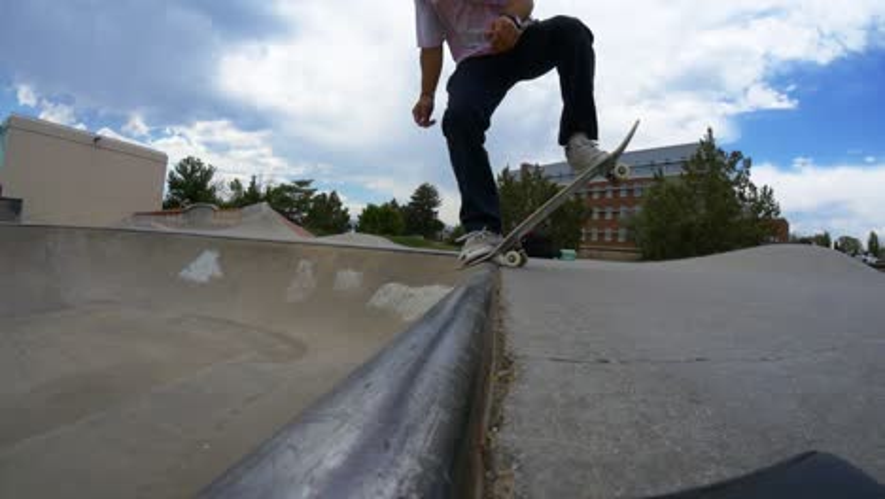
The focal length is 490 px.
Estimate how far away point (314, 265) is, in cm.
189.2
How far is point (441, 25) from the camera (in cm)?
164.7
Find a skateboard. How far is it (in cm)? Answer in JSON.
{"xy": [556, 201], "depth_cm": 154.6}
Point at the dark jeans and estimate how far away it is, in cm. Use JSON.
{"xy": [490, 93], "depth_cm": 161.2}
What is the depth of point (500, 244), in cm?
160.6
